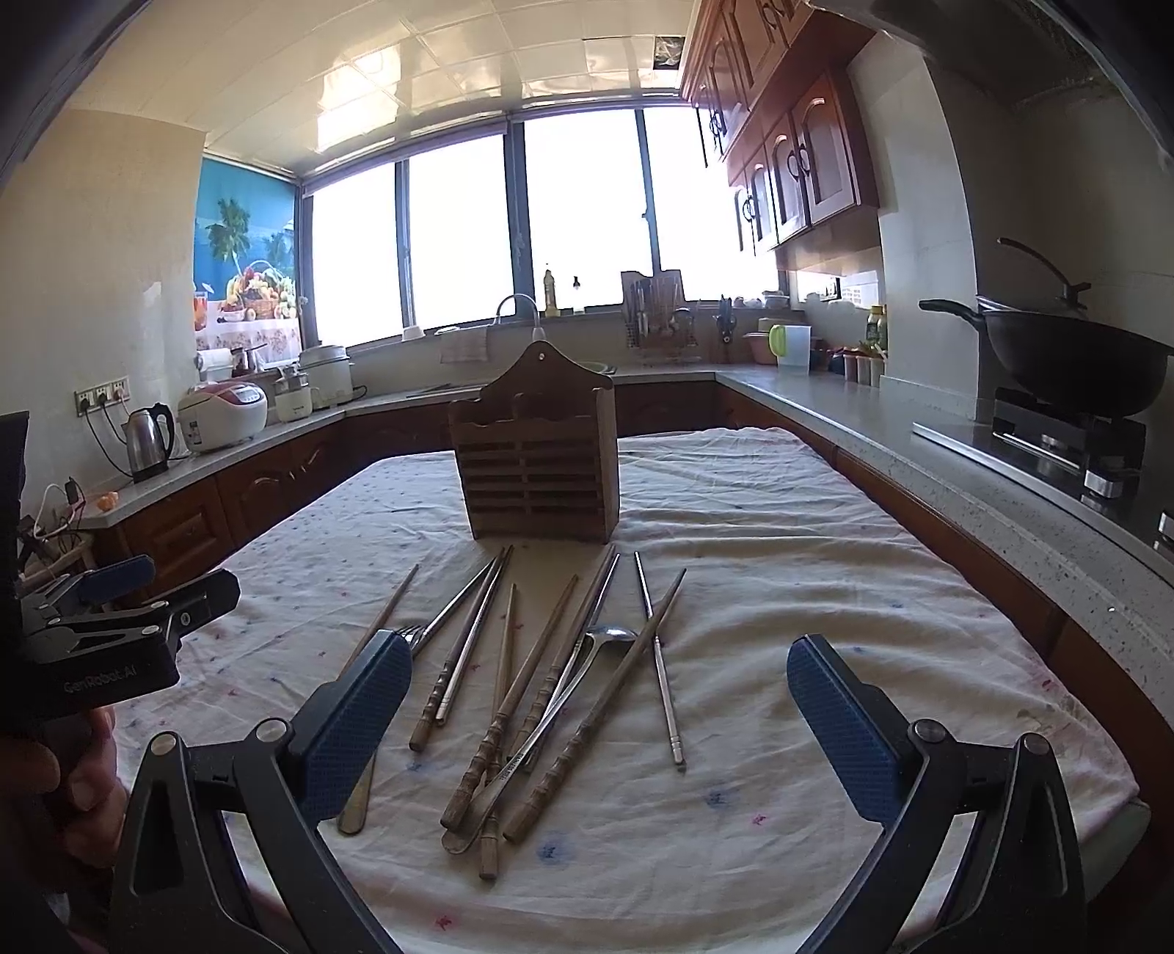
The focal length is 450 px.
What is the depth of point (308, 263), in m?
1.986
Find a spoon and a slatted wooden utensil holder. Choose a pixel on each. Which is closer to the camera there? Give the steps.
Spoon: pixel (462, 836), depth ≈ 14.3 cm
Slatted wooden utensil holder: pixel (536, 442), depth ≈ 39.5 cm
Compare the depths: 14.3 < 39.5
Closer: spoon
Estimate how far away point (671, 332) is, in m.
1.748
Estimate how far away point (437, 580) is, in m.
0.366
